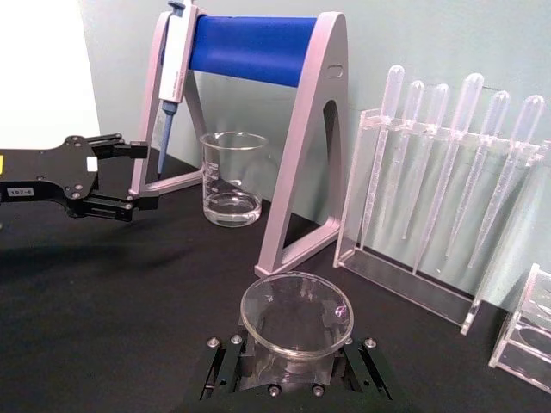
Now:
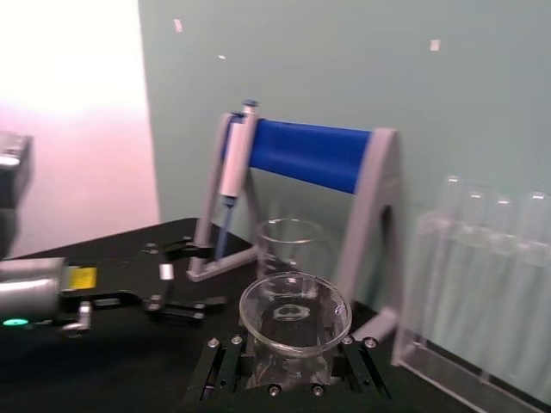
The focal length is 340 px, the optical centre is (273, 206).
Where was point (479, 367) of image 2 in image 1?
[412, 267]
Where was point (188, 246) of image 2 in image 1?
[118, 143]
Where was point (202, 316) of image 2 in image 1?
[134, 208]
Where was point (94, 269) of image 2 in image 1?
[3, 157]
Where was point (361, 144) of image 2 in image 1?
[308, 33]
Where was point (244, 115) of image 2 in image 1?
[183, 7]
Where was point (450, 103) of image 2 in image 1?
out of view
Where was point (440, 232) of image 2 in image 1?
[382, 127]
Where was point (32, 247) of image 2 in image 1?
out of view
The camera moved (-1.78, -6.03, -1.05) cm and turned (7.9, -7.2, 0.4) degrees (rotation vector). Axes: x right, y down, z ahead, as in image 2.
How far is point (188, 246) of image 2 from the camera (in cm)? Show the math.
Same point in image 1: (118, 143)
Lens distortion: small
Without the rotation = (118, 143) rotated by (-7.9, 7.2, -0.4) degrees = (169, 193)
Disparity in y = 193 - 246 = -53 px
Pixels from centre = 193 - 206 = -13 px
Depth = (focal length · move down - pixels from centre · move ahead) / disparity = (340 · (-6.03) - (-13) · (-1.05)) / (-53) = (-2050.2 - 13.65) / (-53) = -2063.85 / (-53) = 38.9 cm
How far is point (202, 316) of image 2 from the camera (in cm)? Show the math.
Same point in image 1: (134, 208)
Lens distortion: small
Without the rotation = (134, 208) rotated by (-7.9, 7.2, -0.4) degrees = (181, 255)
Disparity in y = 255 - 316 = -61 px
Pixels from centre = 255 - 206 = 49 px
Depth = (focal length · move down - pixels from centre · move ahead) / disparity = (340 · (-6.03) - 49 · (-1.05)) / (-61) = (-2050.2 - (-51.45)) / (-61) = -1998.75 / (-61) = 32.8 cm
